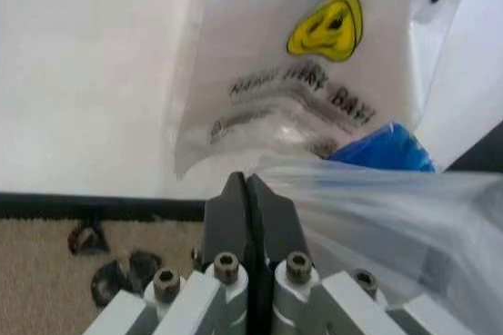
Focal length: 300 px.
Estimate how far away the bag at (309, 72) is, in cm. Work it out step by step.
Real size: about 29.4 cm
Endpoints: (178, 72), (433, 72)
Size in the image = 433 - 178 = 255 px
Depth = focal length * real size / size in the image = 300 * 29.4 / 255 = 34.6 cm
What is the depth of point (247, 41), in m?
0.293
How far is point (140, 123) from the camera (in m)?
0.402
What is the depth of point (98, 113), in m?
0.376
